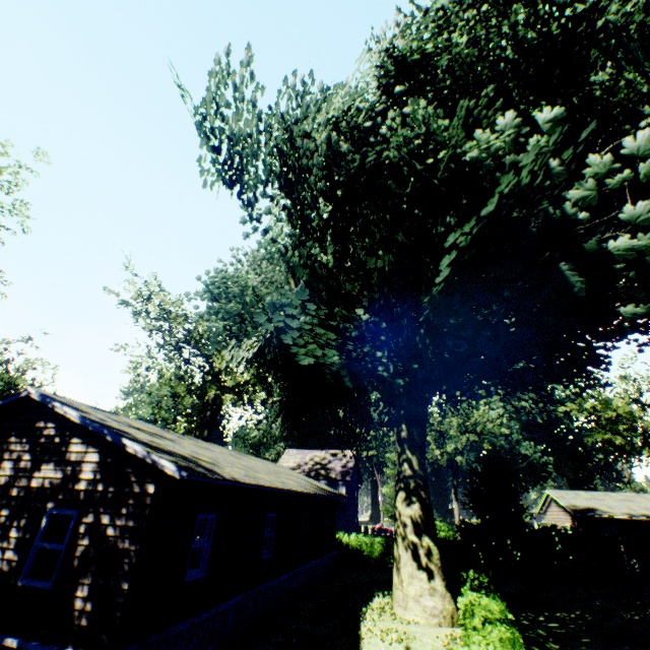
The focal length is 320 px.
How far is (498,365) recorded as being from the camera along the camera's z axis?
13234mm

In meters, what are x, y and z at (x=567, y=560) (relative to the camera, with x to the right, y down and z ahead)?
(17.67, 17.15, 23.70)

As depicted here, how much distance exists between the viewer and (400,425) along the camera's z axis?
1566 centimetres

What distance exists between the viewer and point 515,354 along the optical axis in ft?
31.6

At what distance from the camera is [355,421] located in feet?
58.4

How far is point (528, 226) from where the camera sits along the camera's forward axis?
25.1 feet

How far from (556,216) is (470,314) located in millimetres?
3348

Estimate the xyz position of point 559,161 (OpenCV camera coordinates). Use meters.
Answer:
(4.95, -3.45, 6.87)

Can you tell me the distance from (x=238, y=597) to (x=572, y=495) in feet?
131

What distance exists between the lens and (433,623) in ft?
37.5

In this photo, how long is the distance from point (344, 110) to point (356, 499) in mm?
51511

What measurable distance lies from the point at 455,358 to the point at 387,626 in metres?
9.48

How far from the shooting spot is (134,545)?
7523mm

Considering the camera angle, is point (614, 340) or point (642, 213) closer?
point (642, 213)

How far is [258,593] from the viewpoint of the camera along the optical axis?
1271 cm

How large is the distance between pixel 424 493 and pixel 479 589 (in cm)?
378

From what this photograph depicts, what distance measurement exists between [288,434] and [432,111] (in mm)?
78540

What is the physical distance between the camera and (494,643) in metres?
7.01

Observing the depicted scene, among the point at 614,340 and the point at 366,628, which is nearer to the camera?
the point at 366,628

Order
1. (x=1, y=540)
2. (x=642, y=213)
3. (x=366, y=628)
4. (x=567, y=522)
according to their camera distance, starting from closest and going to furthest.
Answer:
(x=642, y=213)
(x=1, y=540)
(x=366, y=628)
(x=567, y=522)

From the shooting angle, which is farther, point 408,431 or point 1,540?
point 408,431

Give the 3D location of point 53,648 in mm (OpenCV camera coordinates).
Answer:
(-5711, 6800, 6832)

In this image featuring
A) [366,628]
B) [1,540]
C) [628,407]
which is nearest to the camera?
[1,540]
